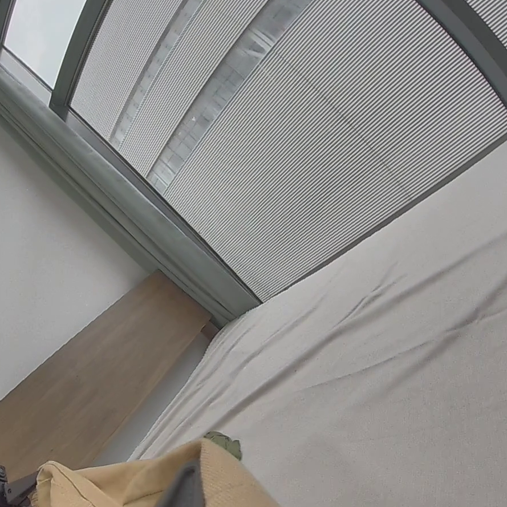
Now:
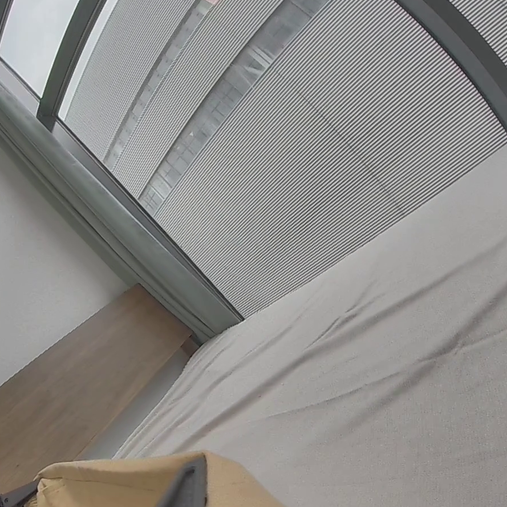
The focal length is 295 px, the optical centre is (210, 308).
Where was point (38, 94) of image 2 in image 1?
[49, 84]
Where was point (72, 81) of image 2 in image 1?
[85, 71]
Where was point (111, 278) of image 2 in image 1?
[131, 265]
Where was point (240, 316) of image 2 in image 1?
[258, 299]
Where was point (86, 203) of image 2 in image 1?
[104, 191]
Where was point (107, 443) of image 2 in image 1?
[138, 424]
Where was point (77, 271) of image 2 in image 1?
[97, 259]
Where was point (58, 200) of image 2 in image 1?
[74, 189]
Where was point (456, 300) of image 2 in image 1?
[474, 279]
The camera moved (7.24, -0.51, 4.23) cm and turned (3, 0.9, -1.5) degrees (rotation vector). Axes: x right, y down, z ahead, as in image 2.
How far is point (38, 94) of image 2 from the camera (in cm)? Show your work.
Same point in image 1: (49, 84)
Lens distortion: too large to triangulate
Depth ≈ 139.7 cm
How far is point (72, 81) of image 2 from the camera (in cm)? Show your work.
Same point in image 1: (85, 71)
Lens distortion: too large to triangulate
Depth ≈ 123.8 cm
